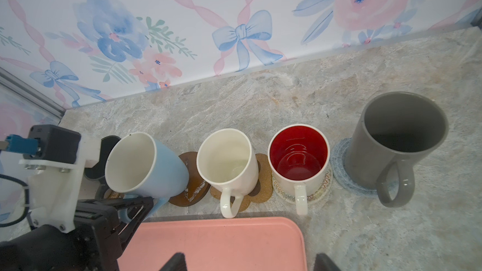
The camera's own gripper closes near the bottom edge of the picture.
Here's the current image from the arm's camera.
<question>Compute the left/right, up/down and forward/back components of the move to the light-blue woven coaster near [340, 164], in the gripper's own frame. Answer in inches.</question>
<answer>right 6.0, down 2.7, forward 8.9</answer>
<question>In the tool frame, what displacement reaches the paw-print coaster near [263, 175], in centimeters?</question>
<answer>right 2.1, down 10.0, forward 24.2</answer>
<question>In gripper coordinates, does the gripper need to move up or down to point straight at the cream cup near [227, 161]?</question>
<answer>down</answer>
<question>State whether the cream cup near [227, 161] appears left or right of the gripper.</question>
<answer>left</answer>
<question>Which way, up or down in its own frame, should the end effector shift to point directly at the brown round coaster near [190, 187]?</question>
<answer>down</answer>
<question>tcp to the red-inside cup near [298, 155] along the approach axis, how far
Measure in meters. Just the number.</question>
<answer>0.229</answer>
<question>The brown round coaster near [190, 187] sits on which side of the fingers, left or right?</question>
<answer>left</answer>
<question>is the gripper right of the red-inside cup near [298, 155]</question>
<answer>No.</answer>
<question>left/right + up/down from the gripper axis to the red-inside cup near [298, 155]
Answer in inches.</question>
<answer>right 3.1, down 2.1</answer>
